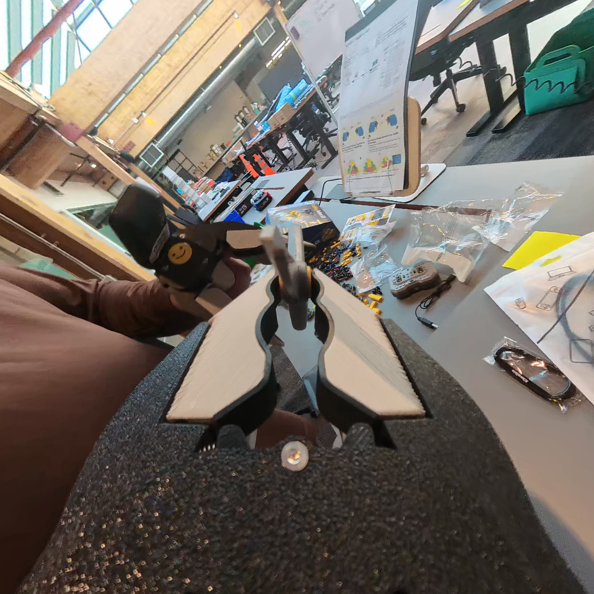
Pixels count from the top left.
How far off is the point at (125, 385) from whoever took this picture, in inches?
11.8 in.
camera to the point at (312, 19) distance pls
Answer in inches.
112.1 in.
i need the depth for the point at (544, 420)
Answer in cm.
27.0 cm.
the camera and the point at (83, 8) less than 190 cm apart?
No.
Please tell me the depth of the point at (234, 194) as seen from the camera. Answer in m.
3.610 m.
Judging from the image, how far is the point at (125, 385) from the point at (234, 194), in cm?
373.8 cm.
